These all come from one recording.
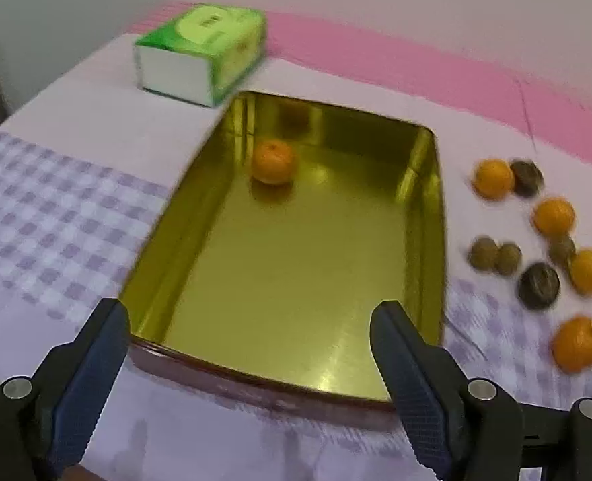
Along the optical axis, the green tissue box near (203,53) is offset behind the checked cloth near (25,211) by 70 millimeters.
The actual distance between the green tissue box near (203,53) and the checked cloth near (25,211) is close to 249 millimeters.
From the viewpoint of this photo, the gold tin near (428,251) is 331 millimeters away.
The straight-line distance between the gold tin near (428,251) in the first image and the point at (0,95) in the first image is 1365 millimeters.
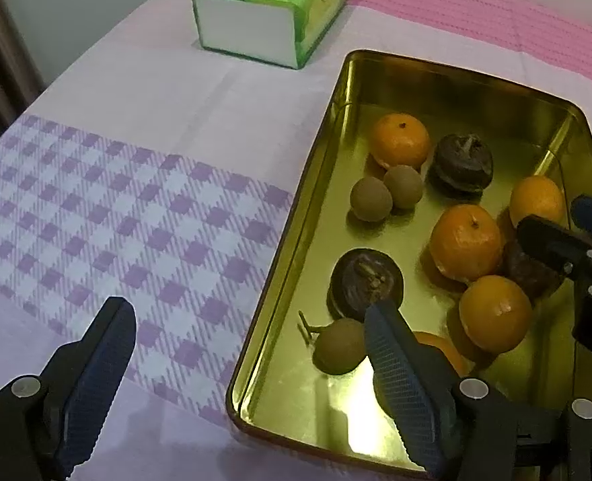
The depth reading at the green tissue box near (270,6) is 313 millimeters.
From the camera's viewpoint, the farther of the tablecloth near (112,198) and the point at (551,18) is the point at (551,18).
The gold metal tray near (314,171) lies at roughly 241 millimeters from the camera.
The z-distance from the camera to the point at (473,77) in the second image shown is 279 millimeters.
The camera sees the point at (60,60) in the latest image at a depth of 932 millimeters.
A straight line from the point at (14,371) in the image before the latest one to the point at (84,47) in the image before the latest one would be 823 millimeters long.
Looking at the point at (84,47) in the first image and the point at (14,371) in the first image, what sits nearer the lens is the point at (14,371) in the first image.
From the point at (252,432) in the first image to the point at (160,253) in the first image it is 139 millimeters.
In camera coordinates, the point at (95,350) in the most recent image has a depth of 84 millimeters.
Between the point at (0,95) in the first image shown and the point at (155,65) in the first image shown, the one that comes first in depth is the point at (155,65) in the first image shown.
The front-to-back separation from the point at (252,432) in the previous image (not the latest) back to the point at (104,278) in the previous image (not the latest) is 55 millimeters.
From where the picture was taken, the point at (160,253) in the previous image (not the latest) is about 284 millimeters away.
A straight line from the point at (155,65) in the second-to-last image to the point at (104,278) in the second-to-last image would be 271 millimeters long.
